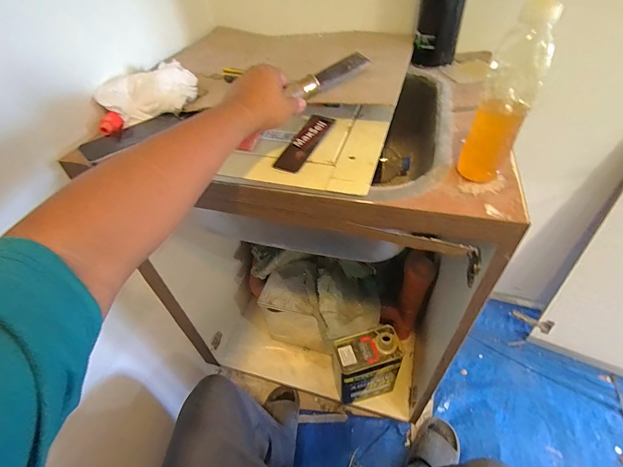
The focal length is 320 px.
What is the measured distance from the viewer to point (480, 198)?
1.246 feet

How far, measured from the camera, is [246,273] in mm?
1092

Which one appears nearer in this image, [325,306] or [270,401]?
[325,306]

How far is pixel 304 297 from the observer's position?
2.964ft

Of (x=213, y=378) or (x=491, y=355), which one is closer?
(x=213, y=378)

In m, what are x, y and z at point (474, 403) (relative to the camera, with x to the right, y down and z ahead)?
(0.507, 0.530, 0.992)

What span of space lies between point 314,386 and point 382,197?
0.78m

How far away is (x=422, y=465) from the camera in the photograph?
2.744 ft

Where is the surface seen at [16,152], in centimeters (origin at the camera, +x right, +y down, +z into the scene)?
(-39.3, -10.8, 41.6)

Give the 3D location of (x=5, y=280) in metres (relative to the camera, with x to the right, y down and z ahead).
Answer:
(-0.183, 0.028, 0.187)

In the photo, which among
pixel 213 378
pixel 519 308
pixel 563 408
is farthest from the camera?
pixel 519 308

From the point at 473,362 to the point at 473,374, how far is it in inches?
1.67

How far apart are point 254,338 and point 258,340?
0.043 ft

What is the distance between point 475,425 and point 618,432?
1.280 feet

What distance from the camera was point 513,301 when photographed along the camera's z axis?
46.86 inches

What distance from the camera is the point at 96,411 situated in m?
0.69

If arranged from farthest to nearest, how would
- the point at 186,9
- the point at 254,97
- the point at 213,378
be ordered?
the point at 186,9 → the point at 213,378 → the point at 254,97

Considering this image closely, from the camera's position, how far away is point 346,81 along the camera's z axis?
51.5cm

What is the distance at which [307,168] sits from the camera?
438 mm

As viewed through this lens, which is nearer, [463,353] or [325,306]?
[325,306]

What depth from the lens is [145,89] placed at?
57.1 cm

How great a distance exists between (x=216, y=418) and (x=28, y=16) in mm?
610

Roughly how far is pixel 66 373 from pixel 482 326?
4.183 ft
